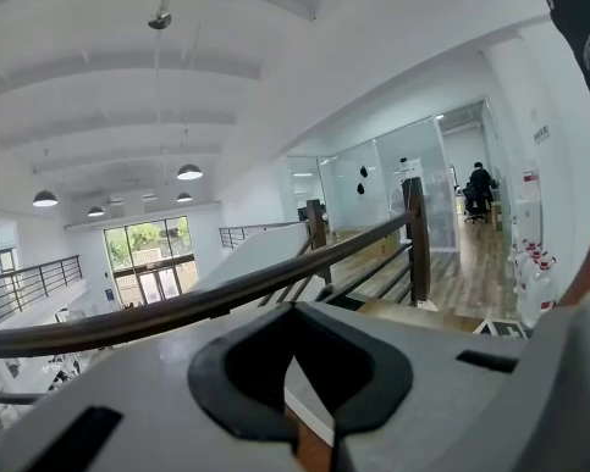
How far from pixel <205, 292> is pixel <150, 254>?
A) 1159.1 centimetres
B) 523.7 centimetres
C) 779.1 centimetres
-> C) 779.1 centimetres
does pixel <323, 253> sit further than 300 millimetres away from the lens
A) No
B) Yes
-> B) Yes
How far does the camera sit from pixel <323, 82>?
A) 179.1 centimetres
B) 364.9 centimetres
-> A) 179.1 centimetres
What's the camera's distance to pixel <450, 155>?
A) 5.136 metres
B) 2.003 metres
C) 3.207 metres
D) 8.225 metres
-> A) 5.136 metres
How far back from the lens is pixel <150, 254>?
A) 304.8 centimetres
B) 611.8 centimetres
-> B) 611.8 centimetres
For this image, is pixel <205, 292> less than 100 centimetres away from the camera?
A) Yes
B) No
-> A) Yes
